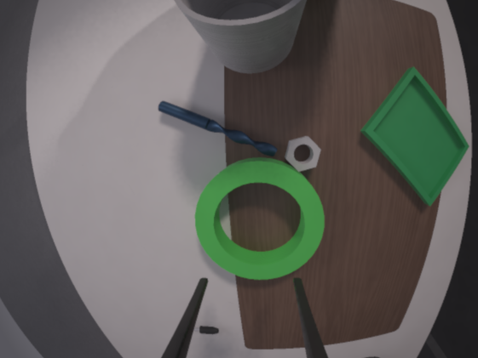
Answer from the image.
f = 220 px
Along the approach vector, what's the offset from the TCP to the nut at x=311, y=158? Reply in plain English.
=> 67 millimetres more.
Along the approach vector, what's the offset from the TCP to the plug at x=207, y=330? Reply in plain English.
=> 72 millimetres more.
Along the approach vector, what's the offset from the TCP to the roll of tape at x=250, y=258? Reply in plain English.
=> 63 millimetres more.
